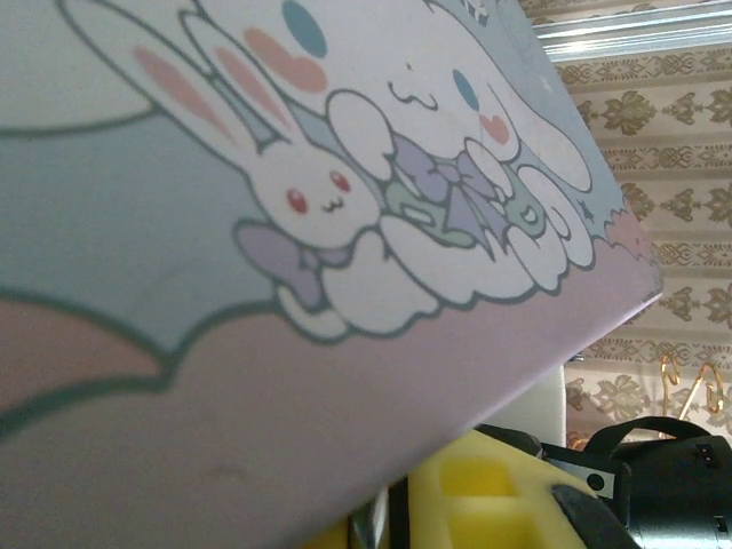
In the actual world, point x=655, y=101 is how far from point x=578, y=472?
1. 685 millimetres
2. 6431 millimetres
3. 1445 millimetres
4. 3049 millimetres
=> 1.
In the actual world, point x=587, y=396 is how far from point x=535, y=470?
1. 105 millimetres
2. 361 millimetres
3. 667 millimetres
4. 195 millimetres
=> 3.
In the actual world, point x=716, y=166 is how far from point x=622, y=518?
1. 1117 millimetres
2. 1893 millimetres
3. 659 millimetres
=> 3.
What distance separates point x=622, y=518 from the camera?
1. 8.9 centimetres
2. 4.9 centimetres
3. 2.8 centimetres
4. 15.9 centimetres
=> 4.
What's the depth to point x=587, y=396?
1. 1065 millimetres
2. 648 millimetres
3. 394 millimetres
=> 2.
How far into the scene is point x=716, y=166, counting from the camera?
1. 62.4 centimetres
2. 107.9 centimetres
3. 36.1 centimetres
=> 1.
